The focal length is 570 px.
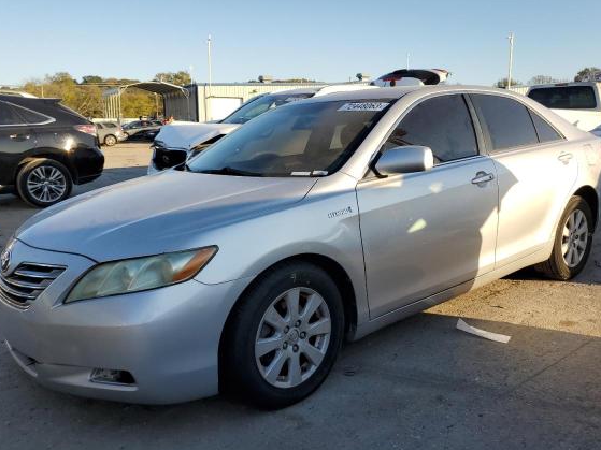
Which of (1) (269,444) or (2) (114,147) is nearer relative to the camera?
(1) (269,444)

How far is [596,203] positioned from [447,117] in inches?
76.9

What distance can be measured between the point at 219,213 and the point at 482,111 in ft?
7.37

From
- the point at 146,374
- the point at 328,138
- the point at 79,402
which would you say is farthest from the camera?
the point at 328,138

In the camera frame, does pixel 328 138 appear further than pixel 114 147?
No

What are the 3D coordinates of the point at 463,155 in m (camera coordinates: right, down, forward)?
(1.09, -0.46, 3.81)

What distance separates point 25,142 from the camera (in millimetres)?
8640

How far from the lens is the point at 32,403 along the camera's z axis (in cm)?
301

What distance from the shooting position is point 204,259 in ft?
8.30

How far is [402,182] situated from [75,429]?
2150mm

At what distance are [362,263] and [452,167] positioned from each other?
1046 mm

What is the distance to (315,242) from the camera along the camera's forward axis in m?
2.85

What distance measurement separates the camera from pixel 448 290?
3.63 meters

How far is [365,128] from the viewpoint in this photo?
3435mm

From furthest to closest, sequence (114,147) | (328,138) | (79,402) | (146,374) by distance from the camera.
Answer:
(114,147)
(328,138)
(79,402)
(146,374)

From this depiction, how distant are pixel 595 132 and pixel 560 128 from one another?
414 cm

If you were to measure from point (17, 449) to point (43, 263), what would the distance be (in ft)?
2.78

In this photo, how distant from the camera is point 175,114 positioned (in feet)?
152

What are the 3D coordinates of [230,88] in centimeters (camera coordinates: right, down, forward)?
(-503, -983, 4164)

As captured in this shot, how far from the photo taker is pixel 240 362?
2.62 meters

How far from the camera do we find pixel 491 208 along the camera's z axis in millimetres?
3797

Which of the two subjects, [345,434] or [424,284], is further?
[424,284]

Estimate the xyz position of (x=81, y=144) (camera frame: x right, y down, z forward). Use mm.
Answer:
(-3458, -1271, 9145)
